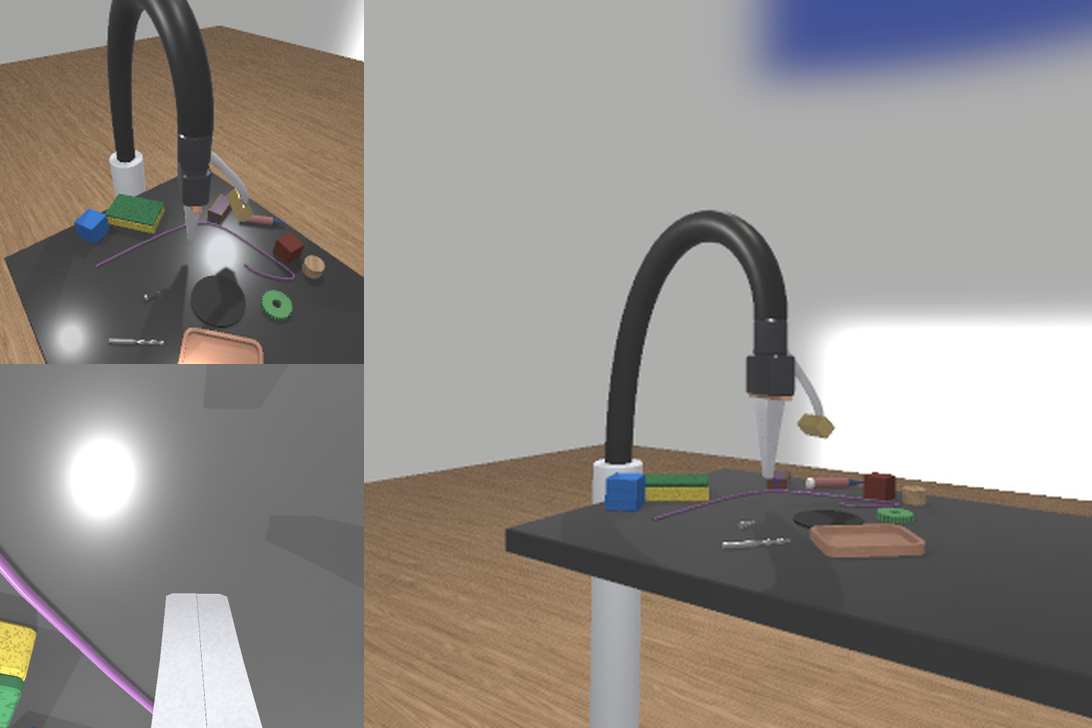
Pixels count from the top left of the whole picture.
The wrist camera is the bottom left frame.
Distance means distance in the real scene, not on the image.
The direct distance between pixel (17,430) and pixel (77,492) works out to 24 millimetres.
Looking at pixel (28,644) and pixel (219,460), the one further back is pixel (28,644).
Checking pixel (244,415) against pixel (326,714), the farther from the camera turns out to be pixel (326,714).
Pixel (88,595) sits 159 millimetres from the camera.
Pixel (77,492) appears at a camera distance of 126 millimetres.
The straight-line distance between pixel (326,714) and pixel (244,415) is 185 millimetres.
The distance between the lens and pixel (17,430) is 112 millimetres.
